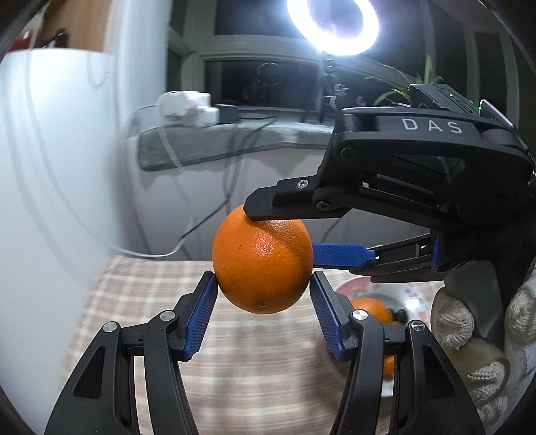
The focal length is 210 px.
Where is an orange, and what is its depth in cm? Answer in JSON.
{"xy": [261, 260], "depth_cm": 10.1}
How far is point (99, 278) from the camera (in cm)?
27.1
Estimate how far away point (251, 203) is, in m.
0.107
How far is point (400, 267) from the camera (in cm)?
11.2
